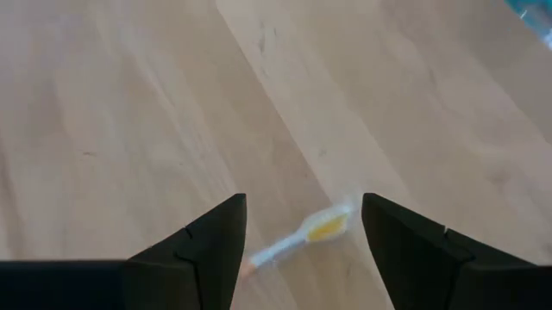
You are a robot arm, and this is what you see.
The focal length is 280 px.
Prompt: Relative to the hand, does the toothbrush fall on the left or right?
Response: Right

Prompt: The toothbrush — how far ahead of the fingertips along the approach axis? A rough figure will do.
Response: 48 mm

